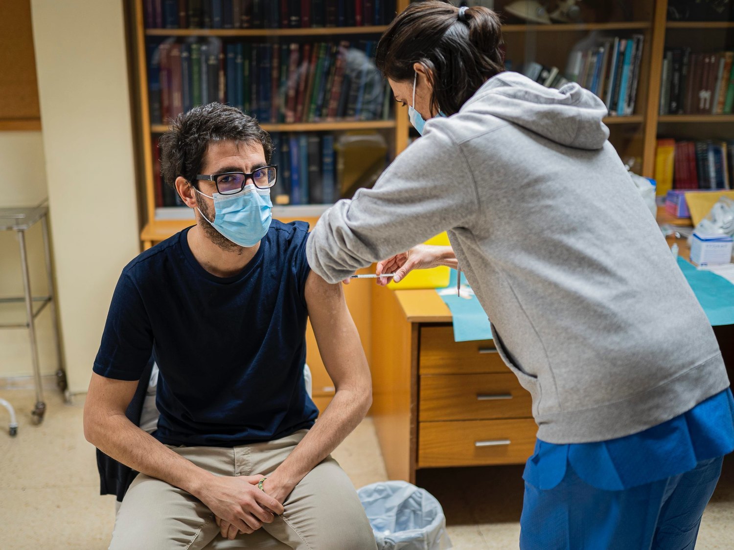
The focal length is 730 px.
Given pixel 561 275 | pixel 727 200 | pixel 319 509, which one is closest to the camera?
pixel 561 275

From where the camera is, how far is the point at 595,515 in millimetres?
1159

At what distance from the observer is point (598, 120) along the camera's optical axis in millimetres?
1142

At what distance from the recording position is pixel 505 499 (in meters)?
2.42

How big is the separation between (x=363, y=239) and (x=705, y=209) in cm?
214

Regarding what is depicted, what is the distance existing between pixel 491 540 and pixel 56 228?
77.5 inches

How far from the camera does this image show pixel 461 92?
123 cm

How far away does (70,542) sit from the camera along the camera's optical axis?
2186 mm

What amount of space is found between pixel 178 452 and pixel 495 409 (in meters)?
0.98

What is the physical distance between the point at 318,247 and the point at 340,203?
0.08 m

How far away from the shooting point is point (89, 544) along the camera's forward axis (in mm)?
2174

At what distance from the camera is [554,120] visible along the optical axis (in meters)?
1.10

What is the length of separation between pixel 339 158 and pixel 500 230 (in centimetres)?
192

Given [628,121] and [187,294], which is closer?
[187,294]

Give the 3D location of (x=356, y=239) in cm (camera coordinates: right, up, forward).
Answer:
(-2, 6, 113)

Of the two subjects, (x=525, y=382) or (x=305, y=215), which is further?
(x=305, y=215)

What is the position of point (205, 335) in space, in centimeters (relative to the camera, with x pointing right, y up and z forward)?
(-36, -13, 161)

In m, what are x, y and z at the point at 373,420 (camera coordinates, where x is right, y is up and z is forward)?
(0.03, -0.59, 2.95)

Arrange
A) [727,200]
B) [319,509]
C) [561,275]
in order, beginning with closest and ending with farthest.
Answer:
[561,275] < [319,509] < [727,200]

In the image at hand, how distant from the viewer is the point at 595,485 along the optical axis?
1.12 m

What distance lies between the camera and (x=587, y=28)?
285 cm

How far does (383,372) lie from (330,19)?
135cm

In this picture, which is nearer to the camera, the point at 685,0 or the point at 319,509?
the point at 319,509
